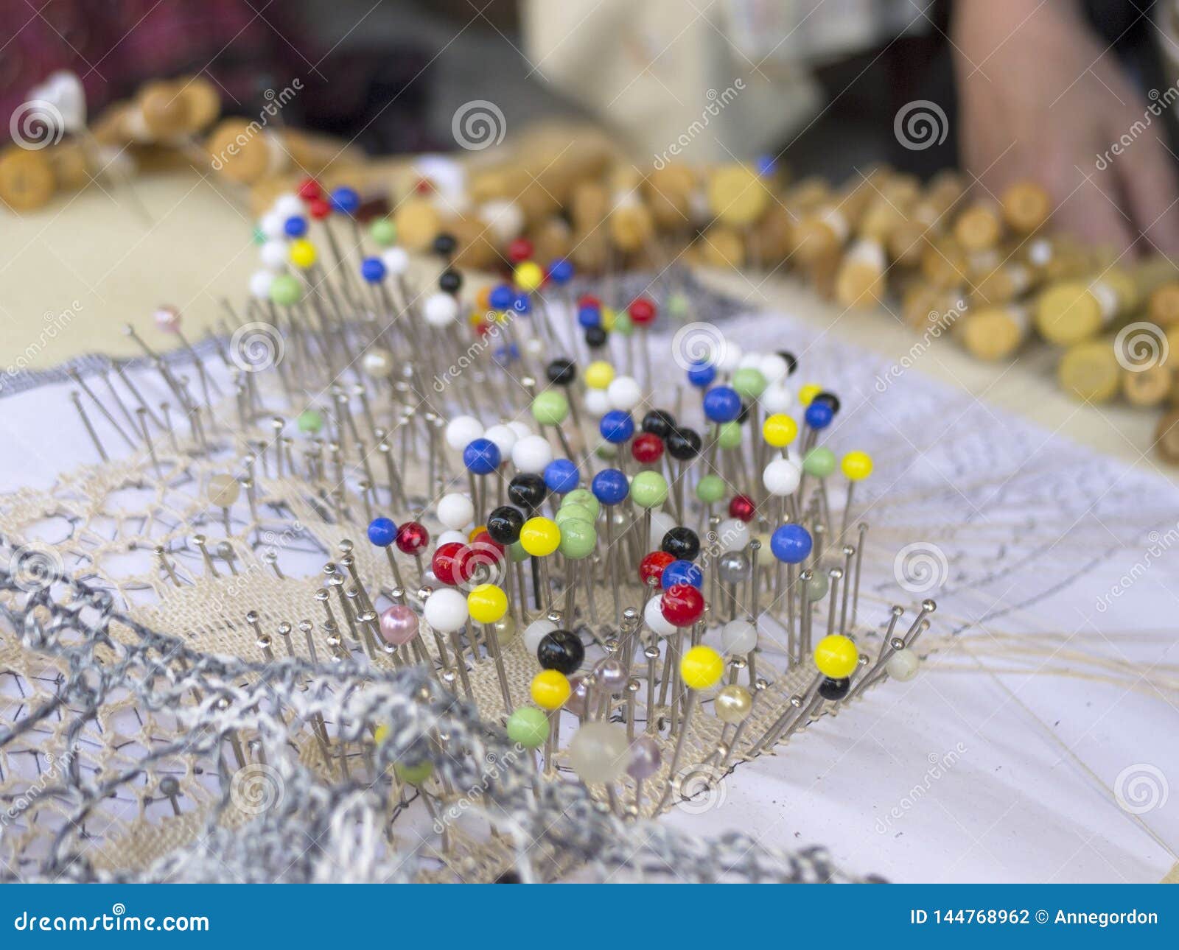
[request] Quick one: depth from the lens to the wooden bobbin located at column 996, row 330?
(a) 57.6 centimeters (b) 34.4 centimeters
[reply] (b)
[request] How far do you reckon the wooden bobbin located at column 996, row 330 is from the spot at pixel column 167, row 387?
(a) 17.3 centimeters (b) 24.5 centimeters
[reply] (a)
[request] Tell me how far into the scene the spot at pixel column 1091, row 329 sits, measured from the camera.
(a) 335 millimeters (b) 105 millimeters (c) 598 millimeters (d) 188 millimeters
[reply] (a)
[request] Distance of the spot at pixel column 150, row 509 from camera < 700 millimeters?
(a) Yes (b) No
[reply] (a)
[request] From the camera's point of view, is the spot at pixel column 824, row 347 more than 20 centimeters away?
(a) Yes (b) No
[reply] (a)
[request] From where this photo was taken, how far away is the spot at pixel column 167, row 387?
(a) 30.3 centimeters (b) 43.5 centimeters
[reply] (a)
